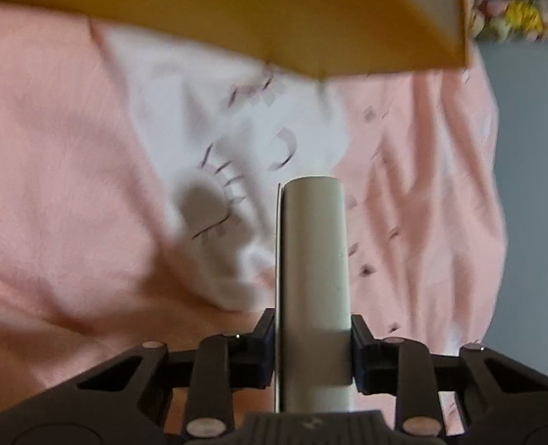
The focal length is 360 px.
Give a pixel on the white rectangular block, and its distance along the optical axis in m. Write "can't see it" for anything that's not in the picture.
(314, 277), 0.128 metres
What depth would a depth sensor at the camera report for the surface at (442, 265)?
0.430 metres
